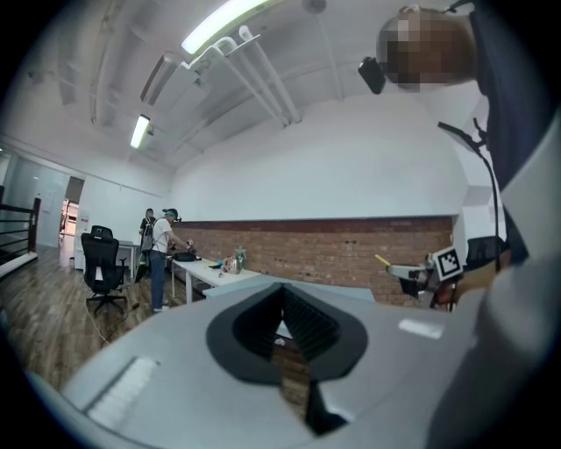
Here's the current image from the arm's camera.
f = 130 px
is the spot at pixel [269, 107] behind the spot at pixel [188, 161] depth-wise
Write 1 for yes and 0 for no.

0

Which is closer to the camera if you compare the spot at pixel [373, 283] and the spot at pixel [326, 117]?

The spot at pixel [373, 283].

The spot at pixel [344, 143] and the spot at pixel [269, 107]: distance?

0.94 m.

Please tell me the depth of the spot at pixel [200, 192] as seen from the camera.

2.23 m.

